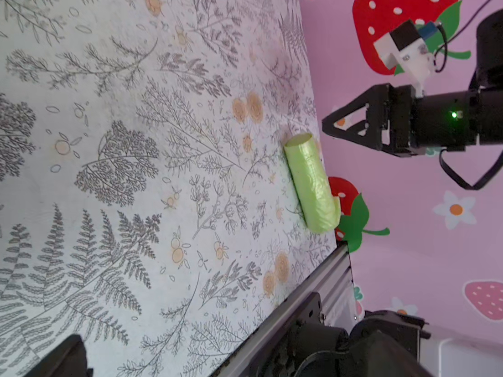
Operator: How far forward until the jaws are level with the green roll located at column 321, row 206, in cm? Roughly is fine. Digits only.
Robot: 32
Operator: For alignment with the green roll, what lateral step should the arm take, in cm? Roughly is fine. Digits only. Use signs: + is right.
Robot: 13
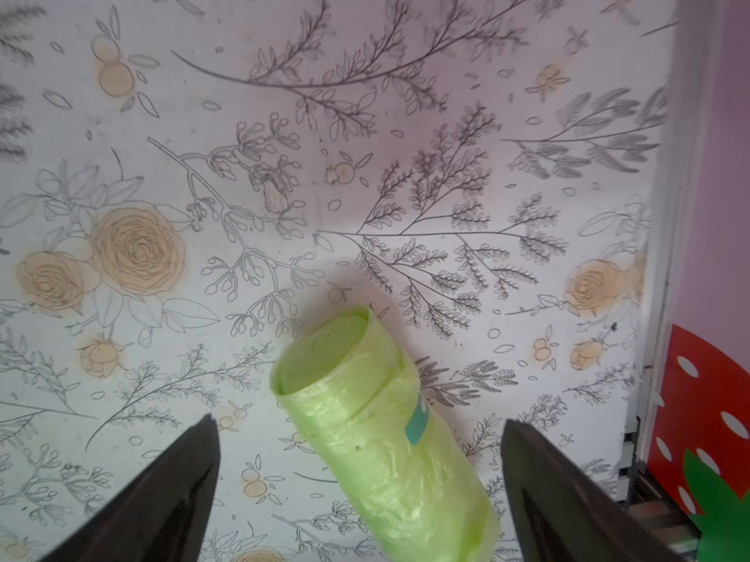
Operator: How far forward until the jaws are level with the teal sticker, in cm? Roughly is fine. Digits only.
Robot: 5
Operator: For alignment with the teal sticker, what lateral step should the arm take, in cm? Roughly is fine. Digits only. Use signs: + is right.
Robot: 3
